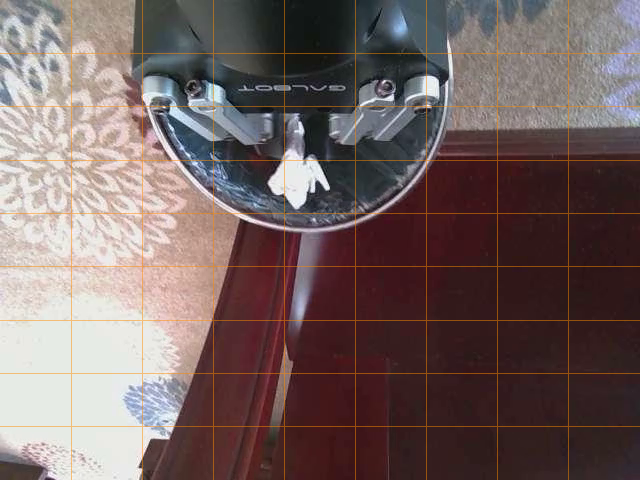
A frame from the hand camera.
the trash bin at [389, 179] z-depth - 13 in.
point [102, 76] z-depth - 22 in.
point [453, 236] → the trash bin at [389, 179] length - 11 in.
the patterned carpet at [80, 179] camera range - 27 in.
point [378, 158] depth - 14 in.
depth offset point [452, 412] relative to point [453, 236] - 4 in.
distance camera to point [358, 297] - 26 in.
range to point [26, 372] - 43 in.
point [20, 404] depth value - 49 in.
